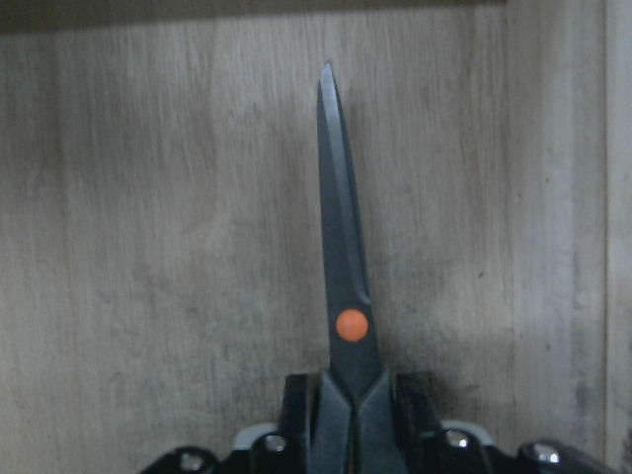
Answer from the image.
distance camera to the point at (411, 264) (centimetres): 16
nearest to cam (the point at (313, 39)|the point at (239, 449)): point at (239, 449)
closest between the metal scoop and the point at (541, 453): Not in this picture.
